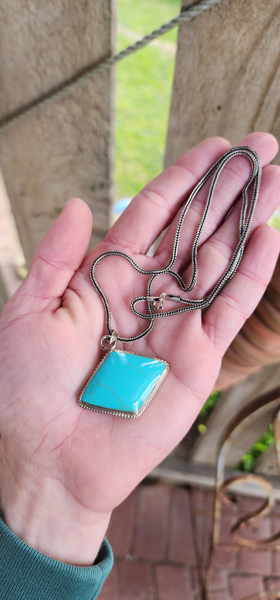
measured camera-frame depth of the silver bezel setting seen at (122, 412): 23.5 cm
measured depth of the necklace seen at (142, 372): 24.2 cm
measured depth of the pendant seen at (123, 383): 24.4 cm
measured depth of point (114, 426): 23.7 cm
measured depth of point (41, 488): 23.7 cm
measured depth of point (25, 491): 23.9 cm
